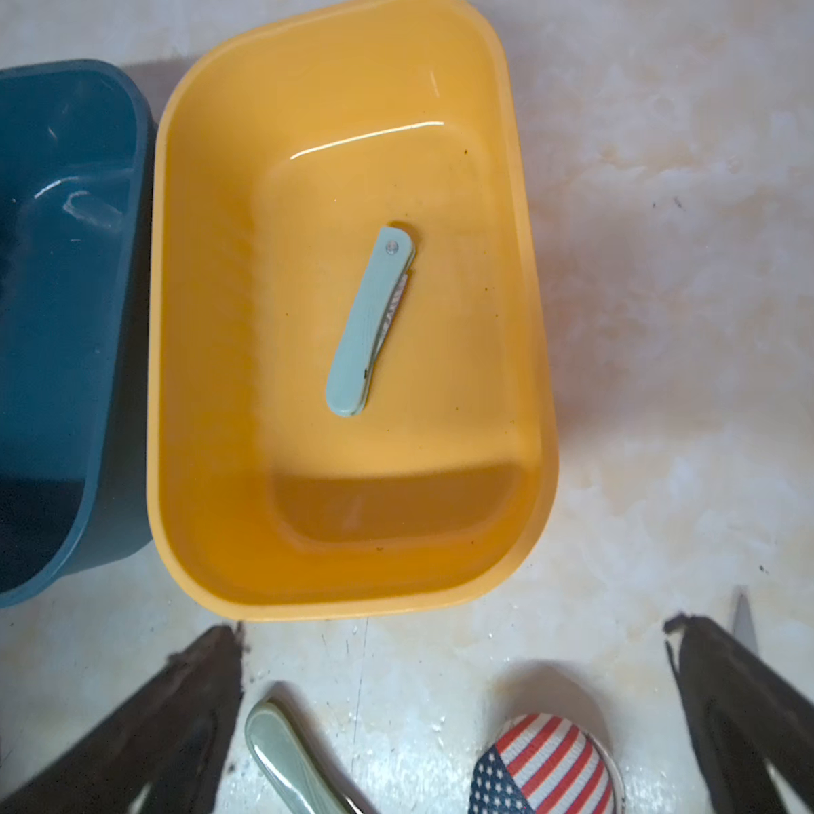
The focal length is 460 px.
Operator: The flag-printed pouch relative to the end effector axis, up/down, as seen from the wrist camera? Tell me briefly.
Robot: 4 inches down relative to the gripper axis.
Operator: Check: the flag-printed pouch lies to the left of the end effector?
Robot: No.
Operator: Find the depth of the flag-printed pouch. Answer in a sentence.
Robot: It's about 7 inches away.
